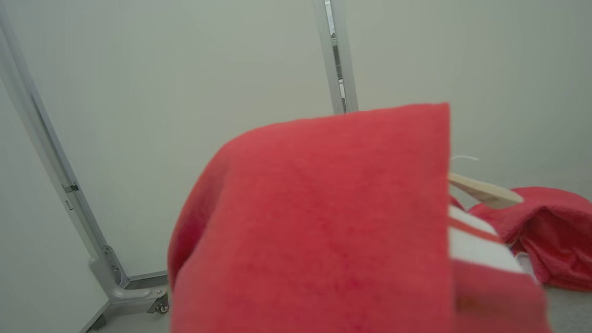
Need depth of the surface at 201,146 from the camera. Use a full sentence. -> From the look of it, the surface at 201,146 is 888 mm from the camera.
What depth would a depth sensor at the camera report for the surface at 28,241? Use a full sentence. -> The surface at 28,241 is at a depth of 701 mm.
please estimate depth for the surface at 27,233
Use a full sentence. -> Seen from the camera, the surface at 27,233 lies at a depth of 703 mm.
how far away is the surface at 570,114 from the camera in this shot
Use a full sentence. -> The surface at 570,114 lies at roughly 798 mm from the camera.
